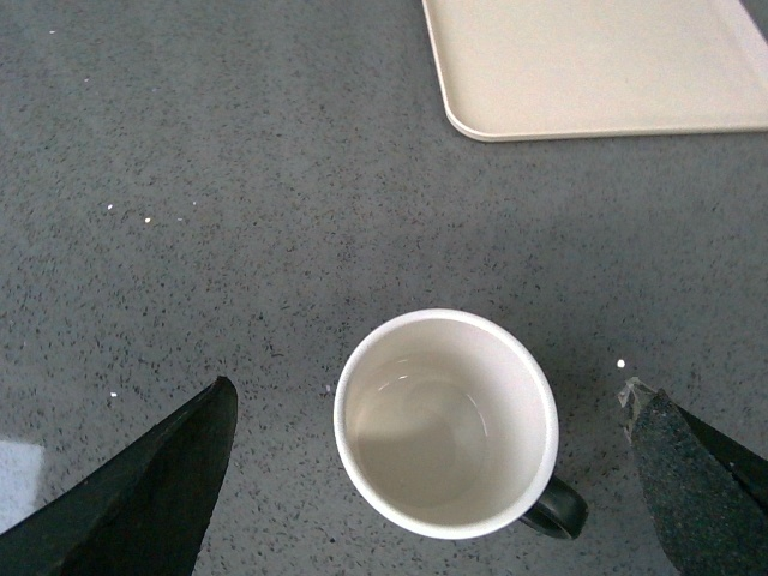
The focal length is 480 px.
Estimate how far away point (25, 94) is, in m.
0.368
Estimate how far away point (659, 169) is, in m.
0.361
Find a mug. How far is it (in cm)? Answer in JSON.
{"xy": [447, 413], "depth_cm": 27.4}
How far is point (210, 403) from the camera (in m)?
0.088
